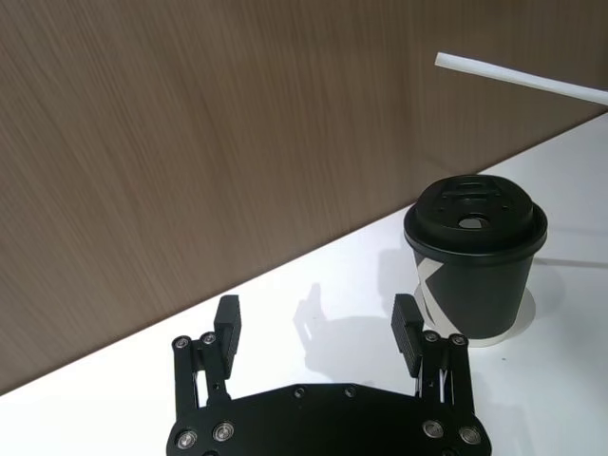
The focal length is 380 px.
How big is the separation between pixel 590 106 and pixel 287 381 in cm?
64.5

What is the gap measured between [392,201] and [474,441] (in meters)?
0.395

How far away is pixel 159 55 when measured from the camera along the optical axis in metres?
0.300

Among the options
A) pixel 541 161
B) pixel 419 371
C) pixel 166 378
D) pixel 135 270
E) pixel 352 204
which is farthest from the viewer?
pixel 541 161

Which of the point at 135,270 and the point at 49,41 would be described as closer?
the point at 49,41

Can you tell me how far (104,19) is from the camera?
27.6 centimetres

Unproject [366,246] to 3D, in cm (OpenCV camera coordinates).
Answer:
(7.1, 1.9, 42.4)

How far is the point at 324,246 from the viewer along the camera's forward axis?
44.3cm

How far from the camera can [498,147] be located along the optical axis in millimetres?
529

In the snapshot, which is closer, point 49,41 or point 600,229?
point 49,41

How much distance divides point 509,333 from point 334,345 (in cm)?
13.4

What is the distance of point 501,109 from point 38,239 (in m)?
0.553

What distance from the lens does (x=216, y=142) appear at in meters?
0.347

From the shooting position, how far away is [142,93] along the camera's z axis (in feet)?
1.002

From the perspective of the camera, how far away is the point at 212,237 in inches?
15.05

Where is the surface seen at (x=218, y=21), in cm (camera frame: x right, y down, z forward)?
(-7.1, -17.4, 31.0)

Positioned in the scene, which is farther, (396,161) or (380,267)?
(396,161)

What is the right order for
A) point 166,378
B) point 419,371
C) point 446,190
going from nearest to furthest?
point 419,371, point 446,190, point 166,378

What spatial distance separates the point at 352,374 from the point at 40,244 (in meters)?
0.280

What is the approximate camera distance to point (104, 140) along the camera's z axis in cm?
30.6

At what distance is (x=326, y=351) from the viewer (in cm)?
30.5

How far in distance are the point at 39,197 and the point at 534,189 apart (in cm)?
52.3

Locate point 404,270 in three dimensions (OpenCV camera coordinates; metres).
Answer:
(0.101, 0.040, 0.375)
